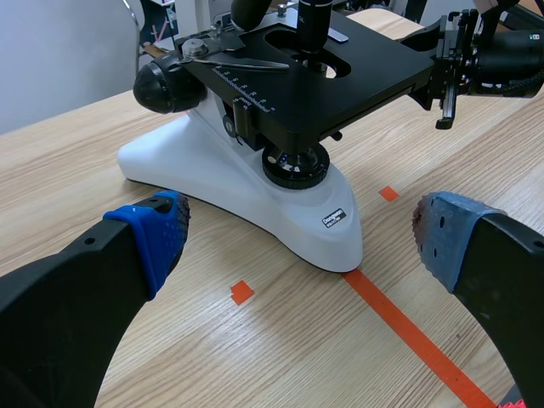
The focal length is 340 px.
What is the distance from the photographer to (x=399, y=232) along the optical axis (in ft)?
1.215

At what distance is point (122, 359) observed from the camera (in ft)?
0.924

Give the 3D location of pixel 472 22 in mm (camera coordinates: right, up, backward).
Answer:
(165, 157, -277)

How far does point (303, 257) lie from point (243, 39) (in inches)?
7.84

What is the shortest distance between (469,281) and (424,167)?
1.230ft

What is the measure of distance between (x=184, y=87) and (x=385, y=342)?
0.290 meters

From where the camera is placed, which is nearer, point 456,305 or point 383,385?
point 383,385

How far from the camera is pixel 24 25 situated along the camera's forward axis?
1.010 metres

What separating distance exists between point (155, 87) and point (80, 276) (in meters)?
0.258

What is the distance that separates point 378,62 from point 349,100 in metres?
0.058

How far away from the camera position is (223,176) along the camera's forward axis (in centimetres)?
34.4

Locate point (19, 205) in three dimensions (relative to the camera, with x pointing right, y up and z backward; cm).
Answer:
(-29.4, 0.6, -38.0)

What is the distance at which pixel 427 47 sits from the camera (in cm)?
32.1

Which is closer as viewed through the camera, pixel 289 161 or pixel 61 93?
pixel 289 161

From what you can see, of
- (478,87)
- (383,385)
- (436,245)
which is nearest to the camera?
(436,245)

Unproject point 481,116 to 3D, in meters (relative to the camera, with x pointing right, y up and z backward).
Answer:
(0.317, 0.143, -0.508)

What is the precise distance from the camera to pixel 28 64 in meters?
1.066

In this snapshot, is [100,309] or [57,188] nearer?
[100,309]

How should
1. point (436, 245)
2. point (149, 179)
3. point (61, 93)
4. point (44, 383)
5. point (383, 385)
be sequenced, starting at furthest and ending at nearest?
point (61, 93) > point (149, 179) > point (383, 385) > point (436, 245) > point (44, 383)

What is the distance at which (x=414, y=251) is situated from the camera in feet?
1.167

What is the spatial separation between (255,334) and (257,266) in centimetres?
6.8

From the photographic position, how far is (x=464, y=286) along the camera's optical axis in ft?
0.325

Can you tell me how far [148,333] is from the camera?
295mm
